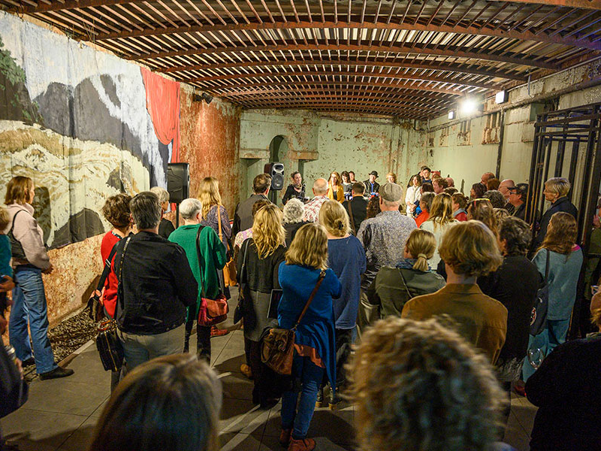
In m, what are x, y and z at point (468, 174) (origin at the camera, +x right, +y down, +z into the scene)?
(4.19, -1.27, 10.14)

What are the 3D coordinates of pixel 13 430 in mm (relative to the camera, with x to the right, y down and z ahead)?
(-2024, 1446, 2842)

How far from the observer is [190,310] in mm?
3199

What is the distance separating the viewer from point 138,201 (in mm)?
2502

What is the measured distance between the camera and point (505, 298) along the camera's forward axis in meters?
2.46

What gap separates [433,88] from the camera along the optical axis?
852 cm

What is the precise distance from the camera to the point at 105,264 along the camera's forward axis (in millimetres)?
2678

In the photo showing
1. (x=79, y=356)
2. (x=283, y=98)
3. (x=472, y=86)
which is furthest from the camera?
(x=283, y=98)

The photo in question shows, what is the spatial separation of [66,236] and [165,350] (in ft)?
10.3

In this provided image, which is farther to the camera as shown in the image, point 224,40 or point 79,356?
point 224,40

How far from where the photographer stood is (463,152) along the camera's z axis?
10.7 m

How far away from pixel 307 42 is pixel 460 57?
2.21 meters

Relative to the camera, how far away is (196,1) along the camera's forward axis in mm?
4417

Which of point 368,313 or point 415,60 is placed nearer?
point 368,313

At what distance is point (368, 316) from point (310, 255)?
674 millimetres

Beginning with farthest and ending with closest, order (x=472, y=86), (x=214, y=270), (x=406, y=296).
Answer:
1. (x=472, y=86)
2. (x=214, y=270)
3. (x=406, y=296)

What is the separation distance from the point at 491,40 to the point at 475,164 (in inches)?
187

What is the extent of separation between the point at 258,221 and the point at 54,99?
3218 mm

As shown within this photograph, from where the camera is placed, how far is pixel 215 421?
2.96ft

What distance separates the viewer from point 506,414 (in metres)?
2.42

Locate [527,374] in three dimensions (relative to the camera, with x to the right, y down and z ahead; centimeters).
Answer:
(200, 131, 357)

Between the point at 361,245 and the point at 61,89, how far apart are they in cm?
399
